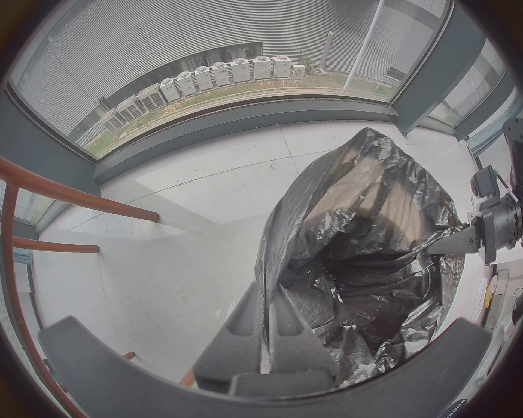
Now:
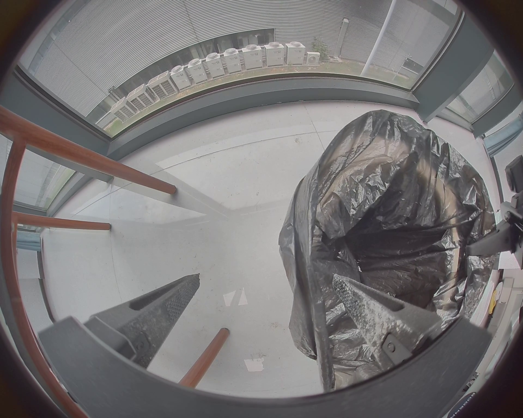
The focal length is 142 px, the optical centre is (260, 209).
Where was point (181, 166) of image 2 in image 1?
[163, 192]
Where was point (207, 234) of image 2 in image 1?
[188, 259]
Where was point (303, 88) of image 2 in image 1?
[278, 113]
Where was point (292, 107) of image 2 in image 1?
[269, 132]
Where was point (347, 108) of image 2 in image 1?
[324, 130]
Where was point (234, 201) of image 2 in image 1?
[213, 228]
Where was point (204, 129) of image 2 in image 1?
[185, 156]
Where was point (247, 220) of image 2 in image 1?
[225, 245]
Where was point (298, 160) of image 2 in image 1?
[272, 186]
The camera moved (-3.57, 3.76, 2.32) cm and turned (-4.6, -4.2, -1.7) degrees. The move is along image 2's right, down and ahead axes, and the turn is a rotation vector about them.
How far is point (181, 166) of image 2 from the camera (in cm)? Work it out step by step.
In image 1: (163, 192)
Lens distortion: too large to triangulate
Depth by eye ~ 39.0 cm
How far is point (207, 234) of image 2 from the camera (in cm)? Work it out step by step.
In image 1: (188, 259)
Lens distortion: too large to triangulate
Depth by eye ~ 35.3 cm
